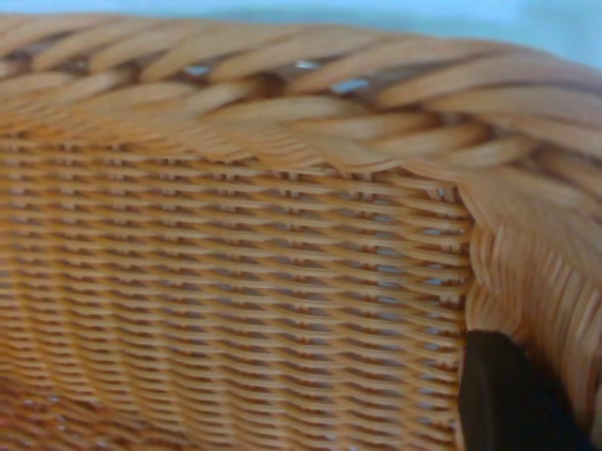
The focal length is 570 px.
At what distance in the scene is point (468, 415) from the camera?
0.393 feet

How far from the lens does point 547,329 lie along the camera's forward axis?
113mm

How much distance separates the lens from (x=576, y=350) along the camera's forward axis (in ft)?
0.368

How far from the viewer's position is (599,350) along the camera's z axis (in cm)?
10.7

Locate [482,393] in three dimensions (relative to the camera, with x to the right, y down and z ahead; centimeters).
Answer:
(3.4, 3.0, 10.6)

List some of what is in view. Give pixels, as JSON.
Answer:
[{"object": "weave", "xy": [236, 282]}]

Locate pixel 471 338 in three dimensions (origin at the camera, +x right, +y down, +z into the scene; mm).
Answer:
(37, 23, 121)

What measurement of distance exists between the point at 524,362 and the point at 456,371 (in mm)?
33

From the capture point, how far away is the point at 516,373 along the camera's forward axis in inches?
4.10

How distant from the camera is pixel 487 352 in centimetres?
11.3

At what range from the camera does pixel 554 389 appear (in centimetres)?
11.7

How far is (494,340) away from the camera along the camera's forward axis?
0.386 feet
